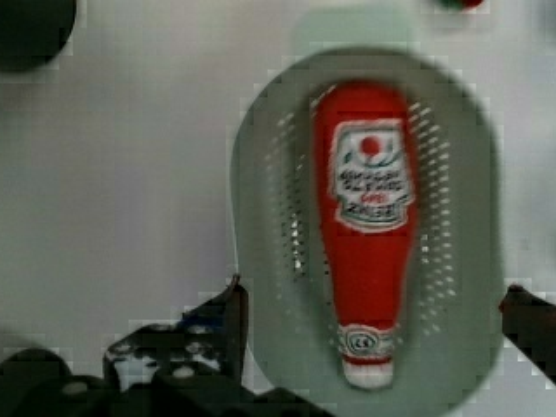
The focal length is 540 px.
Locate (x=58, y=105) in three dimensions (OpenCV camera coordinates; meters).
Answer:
(-0.158, -0.074, 0.383)

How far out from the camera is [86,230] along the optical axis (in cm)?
38.0

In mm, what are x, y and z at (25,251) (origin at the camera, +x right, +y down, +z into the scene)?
(-178, 30, 376)

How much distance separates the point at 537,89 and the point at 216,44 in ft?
0.74

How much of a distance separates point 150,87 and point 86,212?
101 millimetres

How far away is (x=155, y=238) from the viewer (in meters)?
0.38

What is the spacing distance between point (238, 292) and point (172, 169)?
0.25 metres

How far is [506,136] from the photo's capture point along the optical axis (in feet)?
1.21

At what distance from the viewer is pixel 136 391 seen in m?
0.10

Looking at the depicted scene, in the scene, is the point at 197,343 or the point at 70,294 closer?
the point at 197,343

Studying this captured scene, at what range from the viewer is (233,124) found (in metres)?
0.39

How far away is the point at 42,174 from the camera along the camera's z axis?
1.247 feet

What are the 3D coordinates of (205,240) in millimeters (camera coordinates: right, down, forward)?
(-52, 23, 386)

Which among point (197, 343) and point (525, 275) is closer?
point (197, 343)

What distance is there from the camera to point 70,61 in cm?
38.4

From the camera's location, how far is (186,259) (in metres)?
0.38

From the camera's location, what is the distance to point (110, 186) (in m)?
0.38

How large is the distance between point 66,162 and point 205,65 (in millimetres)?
122

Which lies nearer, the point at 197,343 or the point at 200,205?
the point at 197,343

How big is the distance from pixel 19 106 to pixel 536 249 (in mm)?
377

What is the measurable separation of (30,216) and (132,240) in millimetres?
74
